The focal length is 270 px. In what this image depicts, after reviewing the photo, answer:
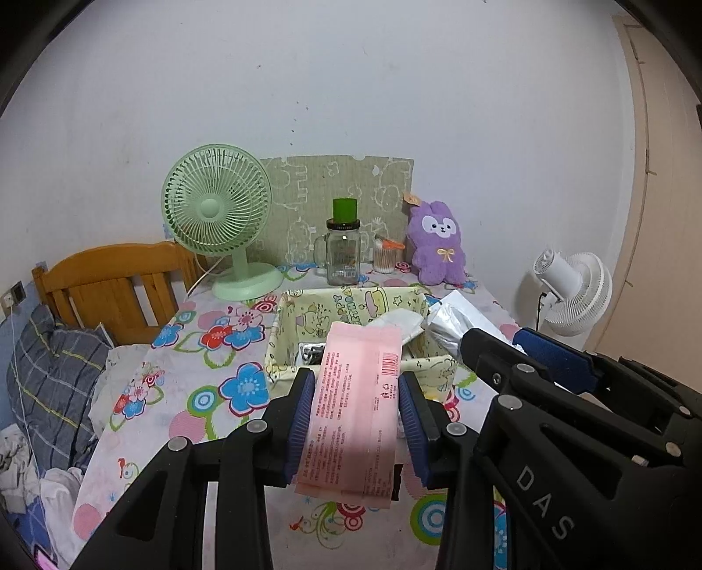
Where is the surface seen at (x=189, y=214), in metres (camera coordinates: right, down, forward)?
(-0.292, -0.164, 0.396)

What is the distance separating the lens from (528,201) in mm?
685

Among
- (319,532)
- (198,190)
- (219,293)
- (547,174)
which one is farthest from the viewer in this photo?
(547,174)

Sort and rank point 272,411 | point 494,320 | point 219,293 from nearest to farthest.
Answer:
point 272,411 < point 494,320 < point 219,293

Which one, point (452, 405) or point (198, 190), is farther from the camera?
point (198, 190)

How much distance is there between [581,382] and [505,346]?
4.6cm

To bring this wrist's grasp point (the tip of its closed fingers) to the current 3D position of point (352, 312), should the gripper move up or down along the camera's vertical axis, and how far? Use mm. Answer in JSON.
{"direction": "up", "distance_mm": 26}

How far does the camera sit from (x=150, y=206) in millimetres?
560

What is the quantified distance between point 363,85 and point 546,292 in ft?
2.561

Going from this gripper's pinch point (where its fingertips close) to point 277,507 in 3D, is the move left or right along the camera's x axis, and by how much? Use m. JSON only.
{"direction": "left", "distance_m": 0.074}

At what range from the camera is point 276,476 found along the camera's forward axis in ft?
0.211

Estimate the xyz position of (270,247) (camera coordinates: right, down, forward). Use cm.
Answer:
(-22.3, -15.8, 68.4)

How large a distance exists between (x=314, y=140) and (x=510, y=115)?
1.869 ft

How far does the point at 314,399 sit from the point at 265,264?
23.63 inches

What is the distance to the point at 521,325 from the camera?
3.067ft

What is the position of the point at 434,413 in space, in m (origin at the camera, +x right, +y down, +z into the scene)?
(0.028, 0.037, 0.086)

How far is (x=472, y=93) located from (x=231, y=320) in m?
0.820

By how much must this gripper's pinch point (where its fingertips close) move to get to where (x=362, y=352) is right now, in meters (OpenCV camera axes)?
(0.004, -0.012, 0.001)

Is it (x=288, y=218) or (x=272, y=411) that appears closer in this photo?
(x=272, y=411)

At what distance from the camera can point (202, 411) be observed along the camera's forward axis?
0.296 metres

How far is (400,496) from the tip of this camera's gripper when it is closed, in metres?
0.184

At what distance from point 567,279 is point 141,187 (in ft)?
4.139

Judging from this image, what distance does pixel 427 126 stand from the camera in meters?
0.560

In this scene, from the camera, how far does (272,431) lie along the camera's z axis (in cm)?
7.6

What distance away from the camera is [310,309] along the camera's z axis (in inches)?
14.90

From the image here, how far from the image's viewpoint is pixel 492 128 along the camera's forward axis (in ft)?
1.846

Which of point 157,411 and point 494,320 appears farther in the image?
point 494,320
